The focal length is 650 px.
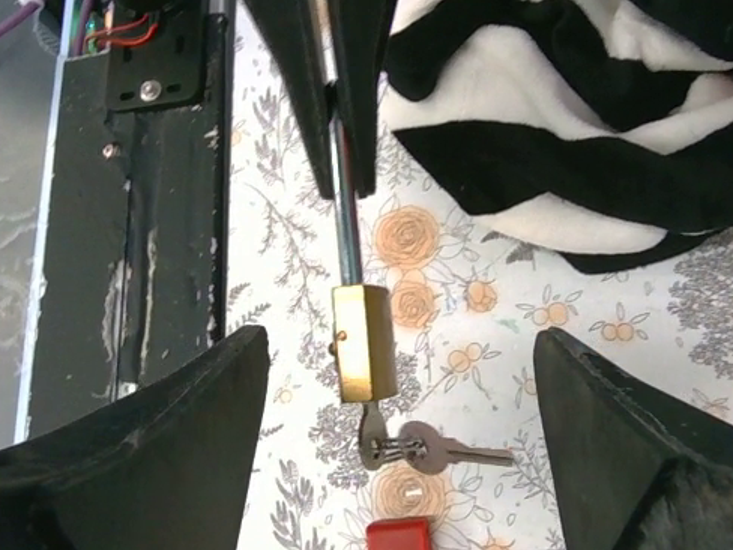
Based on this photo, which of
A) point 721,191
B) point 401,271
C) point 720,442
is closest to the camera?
point 720,442

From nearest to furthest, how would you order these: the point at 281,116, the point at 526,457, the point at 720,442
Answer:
the point at 720,442 → the point at 526,457 → the point at 281,116

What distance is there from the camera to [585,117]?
30.2cm

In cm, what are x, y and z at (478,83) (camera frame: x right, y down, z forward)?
(5.9, -10.0, 33.4)

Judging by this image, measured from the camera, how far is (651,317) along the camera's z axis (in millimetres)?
344

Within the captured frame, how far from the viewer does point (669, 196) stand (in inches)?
11.33

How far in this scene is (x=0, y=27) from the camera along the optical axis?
48.8 centimetres

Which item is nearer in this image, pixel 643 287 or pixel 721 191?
pixel 721 191

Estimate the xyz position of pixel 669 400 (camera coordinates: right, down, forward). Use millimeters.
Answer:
(47, 19, 98)

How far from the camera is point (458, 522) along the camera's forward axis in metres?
0.340

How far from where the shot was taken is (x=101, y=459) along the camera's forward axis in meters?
0.077

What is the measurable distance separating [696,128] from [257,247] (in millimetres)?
255

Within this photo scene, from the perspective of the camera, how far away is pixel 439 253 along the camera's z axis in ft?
1.250

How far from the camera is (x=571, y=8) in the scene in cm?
31.2

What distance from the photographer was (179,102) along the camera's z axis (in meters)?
0.443

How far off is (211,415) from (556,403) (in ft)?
0.217

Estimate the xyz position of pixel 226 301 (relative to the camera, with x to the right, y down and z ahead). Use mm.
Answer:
(-85, 16, 404)

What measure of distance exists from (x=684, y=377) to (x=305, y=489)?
213 mm

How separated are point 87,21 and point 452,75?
0.303 meters

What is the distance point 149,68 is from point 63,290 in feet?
0.529

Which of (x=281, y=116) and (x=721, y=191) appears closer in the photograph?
(x=721, y=191)

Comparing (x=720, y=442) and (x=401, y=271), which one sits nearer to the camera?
(x=720, y=442)

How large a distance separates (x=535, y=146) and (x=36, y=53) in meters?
0.385
